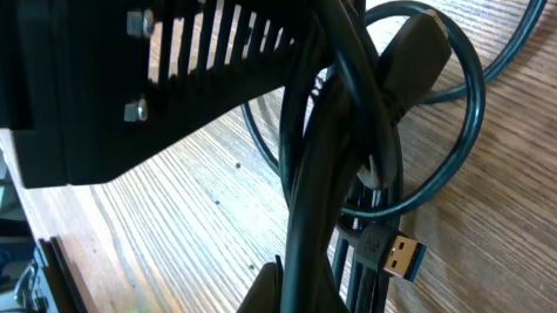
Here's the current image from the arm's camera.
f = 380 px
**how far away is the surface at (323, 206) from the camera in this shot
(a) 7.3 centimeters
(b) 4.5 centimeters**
a

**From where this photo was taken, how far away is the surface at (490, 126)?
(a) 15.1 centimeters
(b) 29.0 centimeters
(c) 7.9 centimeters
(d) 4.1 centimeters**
a

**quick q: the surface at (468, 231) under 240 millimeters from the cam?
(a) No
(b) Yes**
b

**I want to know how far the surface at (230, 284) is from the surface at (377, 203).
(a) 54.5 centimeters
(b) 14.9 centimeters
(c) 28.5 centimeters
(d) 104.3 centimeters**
b

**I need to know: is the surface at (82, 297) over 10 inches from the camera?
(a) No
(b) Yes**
b

